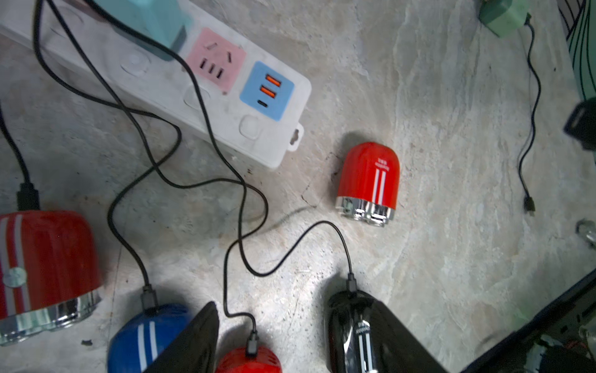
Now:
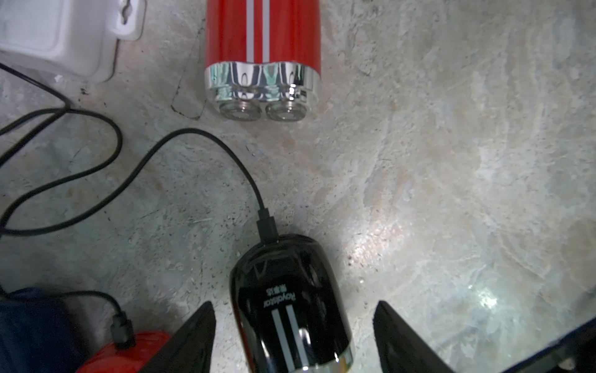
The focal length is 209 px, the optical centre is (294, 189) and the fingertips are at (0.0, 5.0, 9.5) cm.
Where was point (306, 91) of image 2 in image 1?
[388, 219]
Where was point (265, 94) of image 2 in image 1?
[372, 217]
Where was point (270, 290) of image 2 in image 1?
[360, 323]
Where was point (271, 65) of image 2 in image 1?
[380, 206]
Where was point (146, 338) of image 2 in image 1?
[263, 352]
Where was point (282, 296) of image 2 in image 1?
[365, 328]
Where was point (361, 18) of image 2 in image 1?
[404, 177]
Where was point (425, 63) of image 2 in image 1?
[428, 208]
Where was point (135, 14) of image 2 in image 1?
[299, 141]
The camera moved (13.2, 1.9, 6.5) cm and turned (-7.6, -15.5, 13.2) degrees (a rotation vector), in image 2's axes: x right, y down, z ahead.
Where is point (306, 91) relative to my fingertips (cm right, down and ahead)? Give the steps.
Match in image 1: (388, 219)
Lens distortion: small
Corrected for the turn = (388, 219) rotated by (7.6, 15.5, -13.2) degrees = (469, 161)
Shift in x = 469 - 306 = 163 px
Pixels from centre = 469 - 294 = 175 px
Depth = (focal length × move right - pixels from centre × move ahead) / shift = (209 × 13.2 - 175 × 6.5) / 163 = (2758.8 - 1137.5) / 163 = 1621.3 / 163 = 9.9 cm
Right of the camera ≈ 0.6 cm
Down from the camera ≈ -4.4 cm
Offset = (right, down, depth) - fingertips = (0.6, -4.4, 9.9) - (0.0, 5.0, 9.5) = (0.6, -9.4, 0.4) cm
If I closed now, would that point be between the fingertips? no
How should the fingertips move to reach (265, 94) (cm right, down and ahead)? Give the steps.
Match in image 1: (372, 217)
Lens distortion: small
Corrected for the turn = (372, 217) rotated by (7.6, 15.5, -13.2) degrees = (447, 163)
Shift in x = 447 - 265 = 182 px
Pixels from centre = 447 - 294 = 153 px
Depth = (focal length × move right - pixels from centre × move ahead) / shift = (209 × 13.2 - 153 × 6.5) / 182 = (2758.8 - 994.5) / 182 = 1764.3 / 182 = 9.7 cm
Right of the camera ≈ -1.3 cm
Down from the camera ≈ -4.1 cm
Offset = (right, down, depth) - fingertips = (-1.3, -4.1, 9.7) - (0.0, 5.0, 9.5) = (-1.3, -9.1, 0.2) cm
If I closed now, would that point be between the fingertips? no
